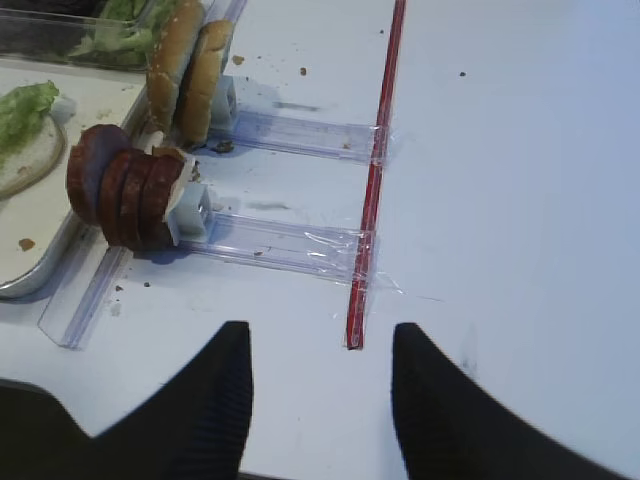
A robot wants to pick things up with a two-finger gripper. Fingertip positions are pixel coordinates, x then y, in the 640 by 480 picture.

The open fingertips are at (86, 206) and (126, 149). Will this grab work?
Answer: No

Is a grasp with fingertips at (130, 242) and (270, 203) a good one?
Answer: No

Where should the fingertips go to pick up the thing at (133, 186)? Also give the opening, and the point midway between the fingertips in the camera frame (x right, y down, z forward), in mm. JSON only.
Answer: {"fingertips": [[59, 216], [209, 165]], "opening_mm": 90, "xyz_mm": [-112, -21, 297]}

